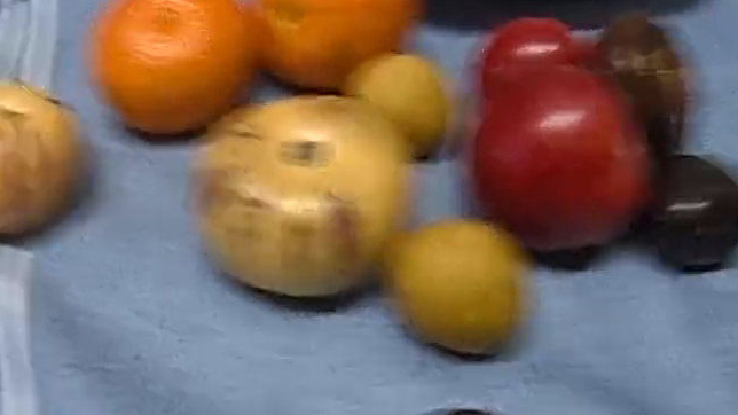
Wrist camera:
### After rotating the image 180 degrees, would the pale yellow fruit located at (454,275) be shown lower than the small red fruit located at (518,48)?
no

### With y measured upward from the image's bottom edge, is the y of the pale yellow fruit located at (454,275) greater than the y of the small red fruit located at (518,48)?
no

